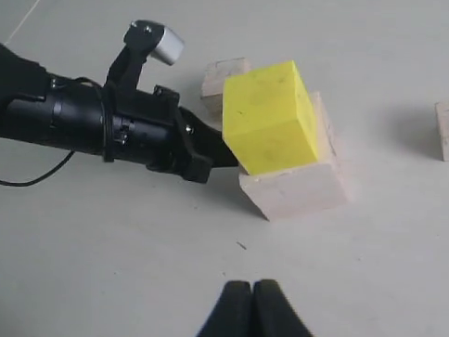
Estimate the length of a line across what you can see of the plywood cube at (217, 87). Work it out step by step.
Actual span ~ 6.2 cm
Opposite edges: (206, 106), (234, 59)
Apparent span = sqrt((234 - 206)**2 + (106 - 59)**2) = 55 px
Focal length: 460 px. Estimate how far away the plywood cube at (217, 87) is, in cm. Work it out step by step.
Depth = focal length * actual span / apparent span = 460 * 6.2 / 55 = 51.9 cm
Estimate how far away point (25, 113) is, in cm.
35.1
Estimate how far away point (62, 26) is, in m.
0.798
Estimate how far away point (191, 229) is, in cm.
49.1
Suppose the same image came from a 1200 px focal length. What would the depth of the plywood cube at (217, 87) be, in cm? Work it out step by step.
Depth = focal length * actual span / apparent span = 1200 * 6.2 / 55 = 135.3 cm
